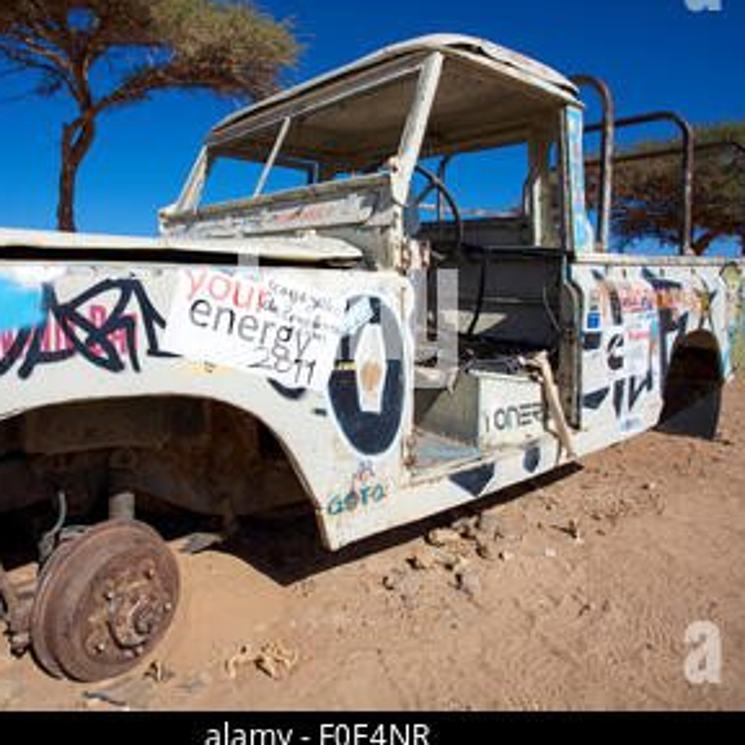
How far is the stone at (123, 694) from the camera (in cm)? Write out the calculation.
Opposite edges: (99, 690), (154, 690)
Actual span ≈ 17.5 cm
Apparent span = 154 - 99 = 55 px
Focal length ≈ 580 px
Depth = focal length · actual span / apparent span = 580 · 17.5 / 55 = 184.5 cm
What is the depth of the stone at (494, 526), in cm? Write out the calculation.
Opposite edges: (475, 529), (509, 529)
Actual span ≈ 17.8 cm
Apparent span = 509 - 475 = 34 px
Depth = focal length · actual span / apparent span = 580 · 17.8 / 34 = 303.6 cm
